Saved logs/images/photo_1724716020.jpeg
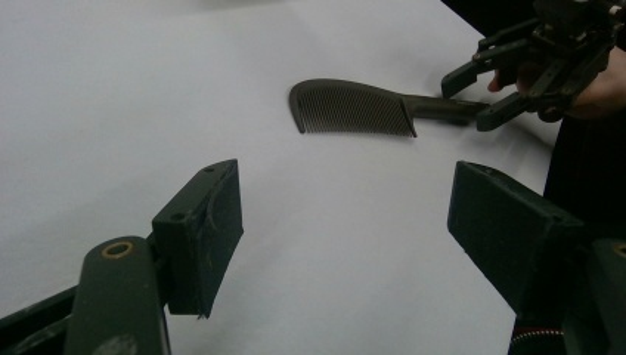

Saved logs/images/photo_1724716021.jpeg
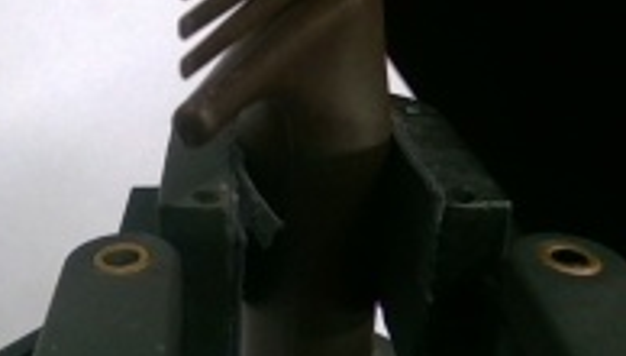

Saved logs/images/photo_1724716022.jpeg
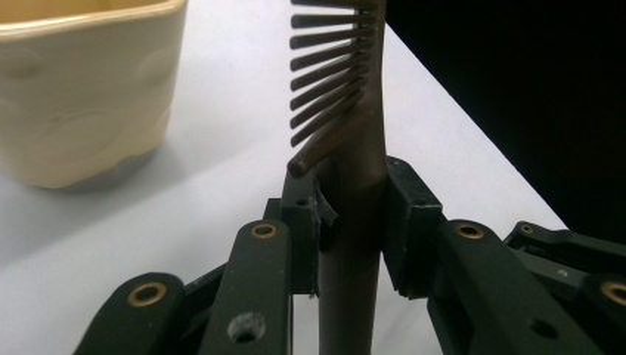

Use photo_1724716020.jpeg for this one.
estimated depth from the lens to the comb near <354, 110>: 25 cm.
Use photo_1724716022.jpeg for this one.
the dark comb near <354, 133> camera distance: 8 cm.
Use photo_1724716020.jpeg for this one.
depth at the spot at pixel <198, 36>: 23 cm.
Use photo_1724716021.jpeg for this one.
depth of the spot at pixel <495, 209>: 8 cm.
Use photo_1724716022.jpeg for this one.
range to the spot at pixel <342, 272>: 10 cm.
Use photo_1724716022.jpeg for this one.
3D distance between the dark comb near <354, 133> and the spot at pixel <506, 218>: 32 cm.
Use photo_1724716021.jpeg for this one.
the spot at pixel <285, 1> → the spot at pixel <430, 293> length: 4 cm.
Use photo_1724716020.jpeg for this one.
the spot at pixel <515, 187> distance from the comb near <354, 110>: 18 cm.
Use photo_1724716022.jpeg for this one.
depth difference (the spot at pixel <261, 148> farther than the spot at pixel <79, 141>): 10 cm.
